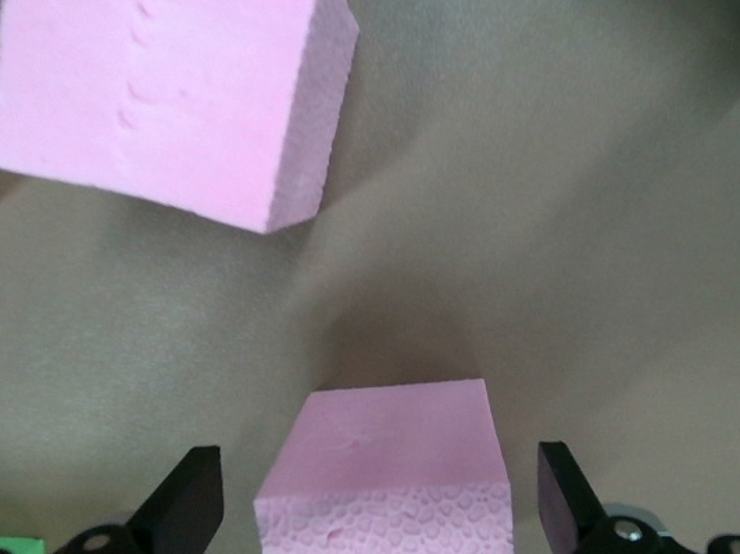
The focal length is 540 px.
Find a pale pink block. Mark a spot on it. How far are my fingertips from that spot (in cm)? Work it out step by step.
Where the fingertips would meet: at (380, 453), depth ≈ 16.4 cm
Pale pink block: at (386, 492), depth ≈ 12.1 cm
Ahead = object depth - fingertip depth = 12.1 - 16.4 = -4.3 cm
Right of the fingertips ≈ 0.4 cm
Down from the fingertips ≈ -0.7 cm
Distance = sqrt(ahead^2 + right^2 + down^2) = sqrt((-4.3)^2 + 0.4^2 + (-0.7)^2) = 4.4 cm
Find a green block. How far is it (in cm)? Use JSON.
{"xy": [28, 550], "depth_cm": 18.5}
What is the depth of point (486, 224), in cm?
17.4
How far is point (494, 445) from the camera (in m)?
0.137
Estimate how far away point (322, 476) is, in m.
0.130
